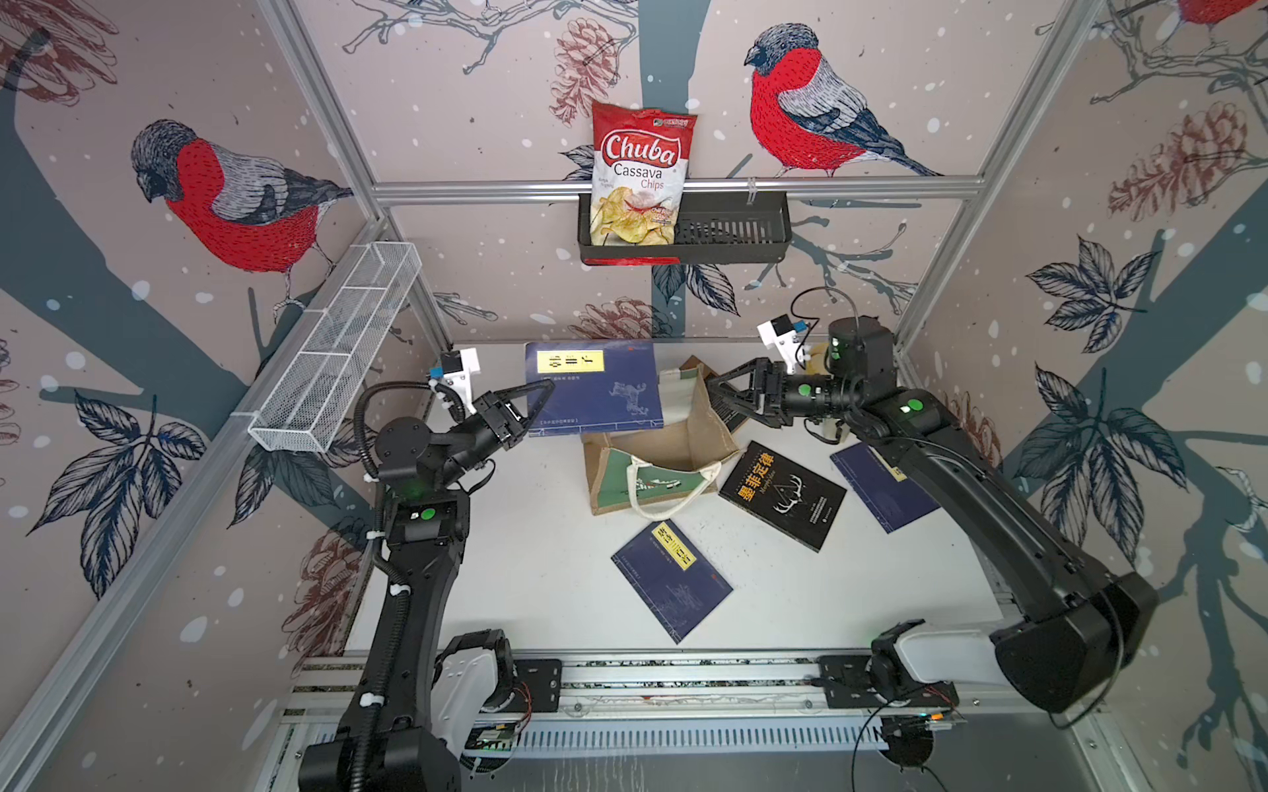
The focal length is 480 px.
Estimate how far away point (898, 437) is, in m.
0.507
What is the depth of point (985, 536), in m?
0.459
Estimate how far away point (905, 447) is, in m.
0.505
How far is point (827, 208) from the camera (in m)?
1.017
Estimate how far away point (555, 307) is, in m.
1.211
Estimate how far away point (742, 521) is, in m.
0.926
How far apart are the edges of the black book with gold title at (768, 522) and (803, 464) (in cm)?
14.8
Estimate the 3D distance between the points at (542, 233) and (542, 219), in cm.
3.1
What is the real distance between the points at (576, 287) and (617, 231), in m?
0.302
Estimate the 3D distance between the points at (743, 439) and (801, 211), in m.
0.500
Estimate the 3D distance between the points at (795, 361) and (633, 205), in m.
0.447
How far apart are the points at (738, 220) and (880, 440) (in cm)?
59.2
